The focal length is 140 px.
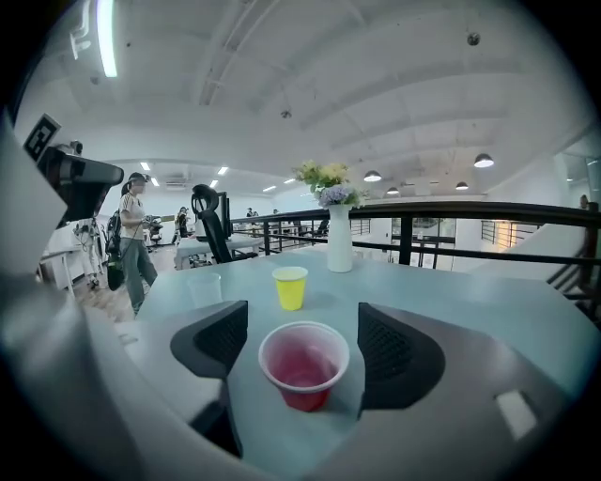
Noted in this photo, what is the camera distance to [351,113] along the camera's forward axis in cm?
276.6

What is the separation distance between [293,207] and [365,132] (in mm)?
3571

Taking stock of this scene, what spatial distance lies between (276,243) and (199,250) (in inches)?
120.63

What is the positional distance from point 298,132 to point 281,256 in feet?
13.119

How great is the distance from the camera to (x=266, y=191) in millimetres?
5240

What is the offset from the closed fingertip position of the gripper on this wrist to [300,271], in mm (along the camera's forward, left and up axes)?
(200, -5, -23)

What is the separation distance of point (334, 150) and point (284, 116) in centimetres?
293.4

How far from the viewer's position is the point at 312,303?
1.017ft

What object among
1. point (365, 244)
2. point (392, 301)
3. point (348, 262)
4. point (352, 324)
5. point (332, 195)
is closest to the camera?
point (352, 324)

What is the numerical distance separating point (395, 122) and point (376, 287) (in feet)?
15.018

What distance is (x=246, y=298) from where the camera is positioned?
337 millimetres

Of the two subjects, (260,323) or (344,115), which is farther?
(344,115)

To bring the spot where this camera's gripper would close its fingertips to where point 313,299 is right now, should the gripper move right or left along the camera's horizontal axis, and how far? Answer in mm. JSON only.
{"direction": "right", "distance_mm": 37}

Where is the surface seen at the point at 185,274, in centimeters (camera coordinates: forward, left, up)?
(46.7, 46.0, -15.3)

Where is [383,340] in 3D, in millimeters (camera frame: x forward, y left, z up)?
(56, -41, -52)

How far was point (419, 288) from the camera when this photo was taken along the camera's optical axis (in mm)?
313

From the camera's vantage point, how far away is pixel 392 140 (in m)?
3.365

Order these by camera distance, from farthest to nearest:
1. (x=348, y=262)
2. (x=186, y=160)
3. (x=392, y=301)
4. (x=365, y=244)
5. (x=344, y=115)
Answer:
(x=344, y=115) > (x=186, y=160) > (x=365, y=244) > (x=348, y=262) > (x=392, y=301)

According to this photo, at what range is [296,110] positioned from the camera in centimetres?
274.9

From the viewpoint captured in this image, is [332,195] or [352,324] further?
[332,195]

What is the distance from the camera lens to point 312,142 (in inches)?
150.76

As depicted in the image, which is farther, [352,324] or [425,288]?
[425,288]

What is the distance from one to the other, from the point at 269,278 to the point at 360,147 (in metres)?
5.111

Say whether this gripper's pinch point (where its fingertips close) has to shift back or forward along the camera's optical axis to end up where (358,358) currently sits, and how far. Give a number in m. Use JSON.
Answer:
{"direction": "forward", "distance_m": 0.047}

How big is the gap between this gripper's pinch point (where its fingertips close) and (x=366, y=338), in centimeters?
5.9

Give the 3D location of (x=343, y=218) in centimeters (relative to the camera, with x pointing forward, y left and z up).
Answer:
(48.0, -14.6, 6.2)

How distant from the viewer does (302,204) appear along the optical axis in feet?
18.354
